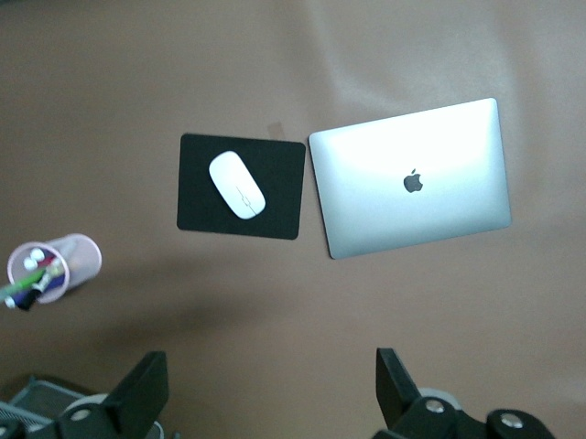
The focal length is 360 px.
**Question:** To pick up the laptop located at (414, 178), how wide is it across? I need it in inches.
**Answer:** 8.2 inches

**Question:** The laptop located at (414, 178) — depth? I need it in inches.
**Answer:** 22.6 inches

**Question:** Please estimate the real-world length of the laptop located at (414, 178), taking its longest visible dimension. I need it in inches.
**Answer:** 11.9 inches

